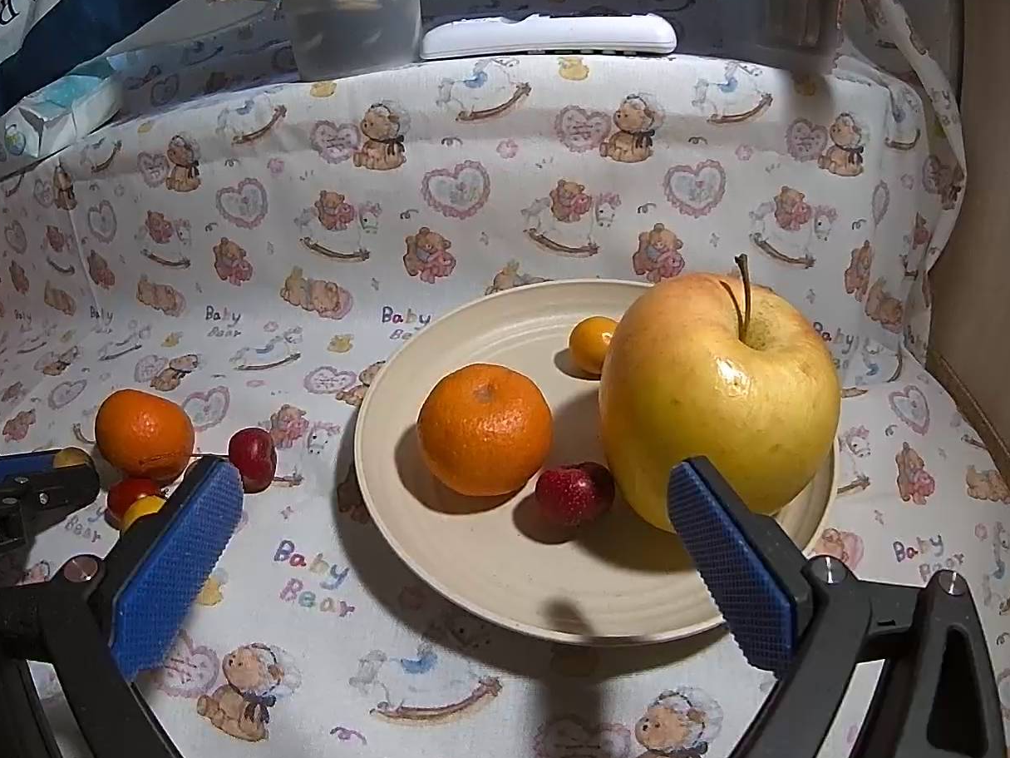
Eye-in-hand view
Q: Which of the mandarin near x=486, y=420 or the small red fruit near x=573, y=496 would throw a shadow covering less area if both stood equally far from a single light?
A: the small red fruit
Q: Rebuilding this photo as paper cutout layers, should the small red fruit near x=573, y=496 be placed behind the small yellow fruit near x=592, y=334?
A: no
